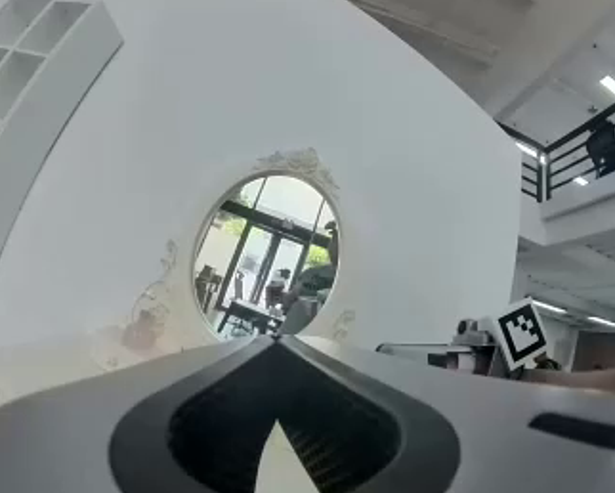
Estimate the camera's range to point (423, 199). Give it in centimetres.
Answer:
Somewhere near 98.8 centimetres.
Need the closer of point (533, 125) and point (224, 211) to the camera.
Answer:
Point (224, 211).
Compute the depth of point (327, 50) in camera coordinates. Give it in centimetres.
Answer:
Close to 103.2 centimetres.
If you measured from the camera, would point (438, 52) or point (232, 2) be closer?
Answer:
The nearer one is point (232, 2).
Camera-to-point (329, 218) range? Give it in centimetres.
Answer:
Point (329, 218) sits about 94.9 centimetres away.
